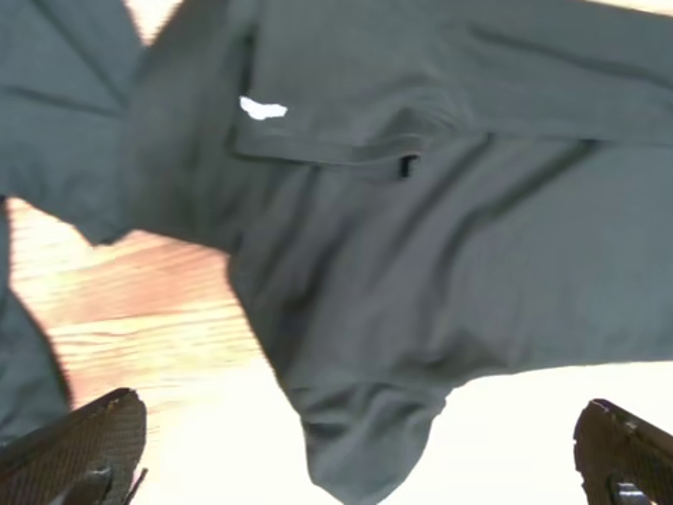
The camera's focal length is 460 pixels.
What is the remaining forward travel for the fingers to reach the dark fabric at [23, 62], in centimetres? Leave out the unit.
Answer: 23.7
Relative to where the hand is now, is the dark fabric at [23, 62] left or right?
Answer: left
